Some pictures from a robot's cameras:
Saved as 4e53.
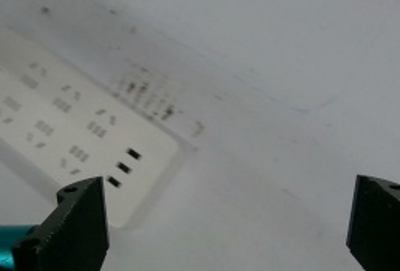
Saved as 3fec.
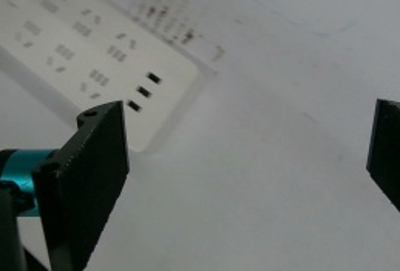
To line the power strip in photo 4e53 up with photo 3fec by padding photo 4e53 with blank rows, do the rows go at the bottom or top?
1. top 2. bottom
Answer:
2
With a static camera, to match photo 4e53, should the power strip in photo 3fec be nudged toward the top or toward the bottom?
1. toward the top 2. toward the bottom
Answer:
2
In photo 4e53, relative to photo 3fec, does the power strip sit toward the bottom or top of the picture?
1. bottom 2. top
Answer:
1
